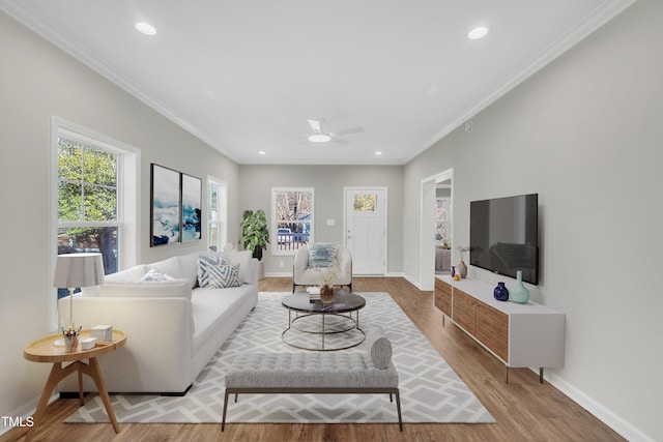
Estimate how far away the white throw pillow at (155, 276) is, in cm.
329.9
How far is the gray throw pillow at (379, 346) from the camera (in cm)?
217.6
